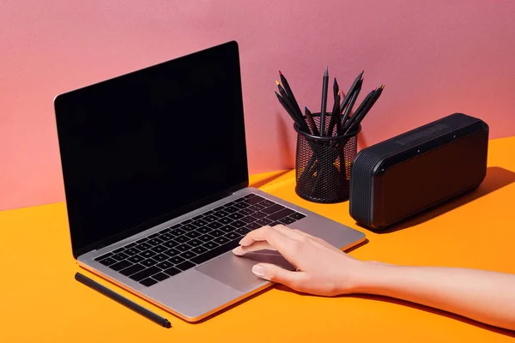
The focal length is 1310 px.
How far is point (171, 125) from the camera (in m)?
1.75
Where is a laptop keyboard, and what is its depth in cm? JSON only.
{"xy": [196, 239], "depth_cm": 171.7}
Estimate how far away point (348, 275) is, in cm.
159.9
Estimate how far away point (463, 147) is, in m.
1.82
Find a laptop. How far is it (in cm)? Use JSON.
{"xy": [170, 185], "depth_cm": 176.6}
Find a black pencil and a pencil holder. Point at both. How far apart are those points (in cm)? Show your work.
Black pencil: at (324, 101), depth: about 187.6 cm
Pencil holder: at (324, 164), depth: about 183.4 cm
Gap across the image: about 9.0 cm
Depth gap = 187.6 - 183.4 = 4.2 cm
Straight-line distance = sqrt(gap across the image^2 + depth gap^2) = sqrt(9.0^2 + 4.2^2) = 9.9 cm
